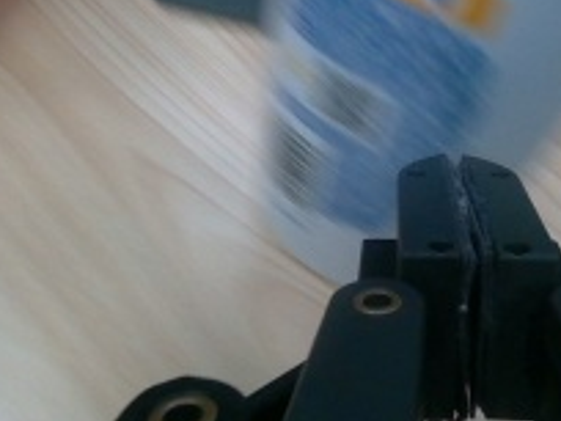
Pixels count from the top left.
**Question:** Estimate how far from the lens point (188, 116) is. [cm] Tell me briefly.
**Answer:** Judging by eye, point (188, 116) is 19.1 cm from the camera.

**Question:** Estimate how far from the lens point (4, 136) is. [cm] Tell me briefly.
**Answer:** Judging by eye, point (4, 136) is 18.3 cm from the camera.

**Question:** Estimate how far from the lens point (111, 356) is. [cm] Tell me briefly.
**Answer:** Judging by eye, point (111, 356) is 15.3 cm from the camera.

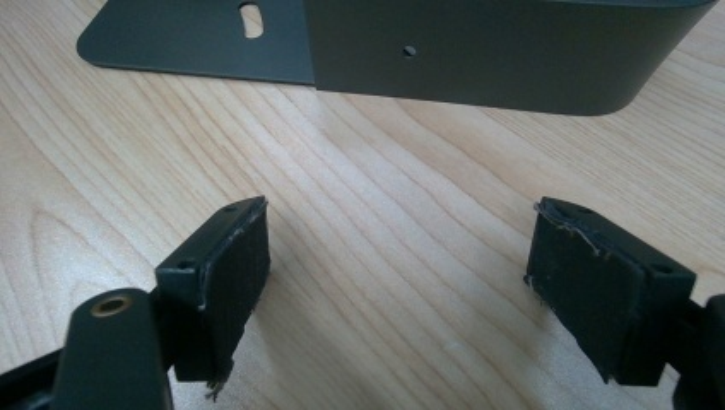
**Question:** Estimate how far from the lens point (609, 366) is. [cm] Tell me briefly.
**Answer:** Judging by eye, point (609, 366) is 6.2 cm from the camera.

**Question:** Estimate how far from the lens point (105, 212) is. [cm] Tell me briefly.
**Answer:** Judging by eye, point (105, 212) is 11.4 cm from the camera.

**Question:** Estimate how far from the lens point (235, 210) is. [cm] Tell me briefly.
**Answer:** Judging by eye, point (235, 210) is 8.4 cm from the camera.

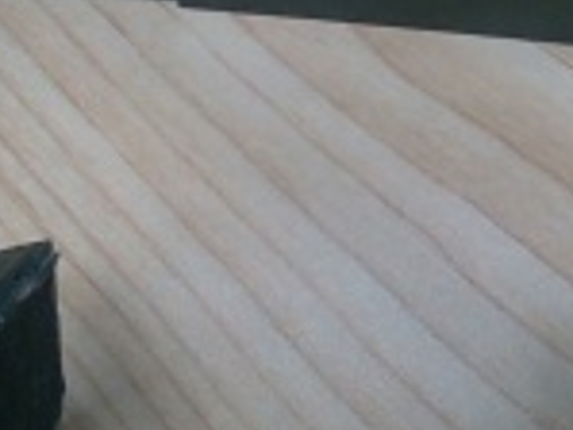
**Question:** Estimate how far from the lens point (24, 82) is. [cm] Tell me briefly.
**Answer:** Judging by eye, point (24, 82) is 13.3 cm from the camera.

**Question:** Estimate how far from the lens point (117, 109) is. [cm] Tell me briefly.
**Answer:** Judging by eye, point (117, 109) is 13.0 cm from the camera.

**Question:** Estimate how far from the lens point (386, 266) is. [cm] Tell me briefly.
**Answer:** Judging by eye, point (386, 266) is 11.4 cm from the camera.

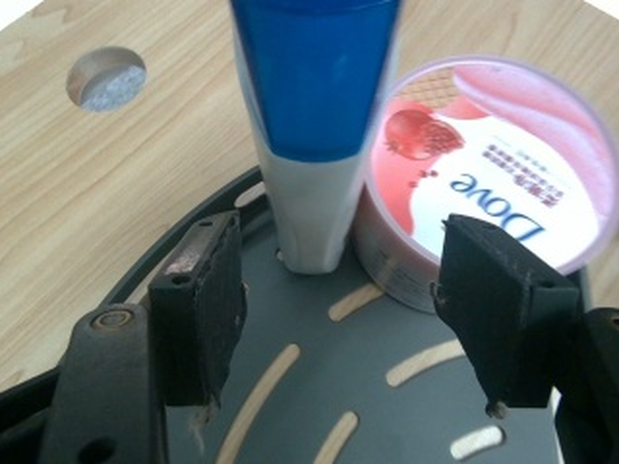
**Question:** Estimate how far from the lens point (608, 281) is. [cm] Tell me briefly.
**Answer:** Judging by eye, point (608, 281) is 21.3 cm from the camera.

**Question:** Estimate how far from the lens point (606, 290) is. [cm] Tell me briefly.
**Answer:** Judging by eye, point (606, 290) is 21.2 cm from the camera.

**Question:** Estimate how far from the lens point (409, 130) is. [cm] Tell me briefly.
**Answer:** Judging by eye, point (409, 130) is 16.0 cm from the camera.

